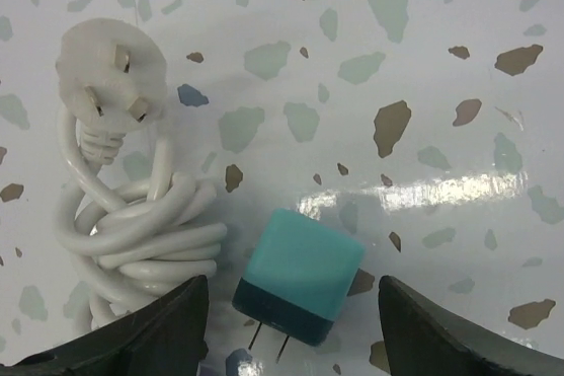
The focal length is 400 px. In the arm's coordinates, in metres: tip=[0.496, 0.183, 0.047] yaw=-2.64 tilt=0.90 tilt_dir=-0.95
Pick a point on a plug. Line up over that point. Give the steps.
Plug: pixel (298, 273)
Spot straight below the gripper: (293, 285)
Gap right in the image ≈ 0.002 m
Gap up in the image ≈ 0.005 m
Image right, in the arm's axes = (cos(yaw), sin(yaw)) = (cos(-2.64), sin(-2.64)) = (-0.877, -0.481)
Image up, in the arm's axes = (-sin(yaw), cos(yaw)) = (0.481, -0.877)
Move = gap right × image right + gap up × image up = 0.002 × (-0.877, -0.481) + 0.005 × (0.481, -0.877) = (0.001, -0.005) m
Goal = tip + move = (0.496, 0.183) + (0.001, -0.005) = (0.497, 0.178) m
Distance to move = √(0.001² + (-0.005)²) = 0.005 m
Already lined up (within 0.02 m)? 0.005 < 0.02, so yes
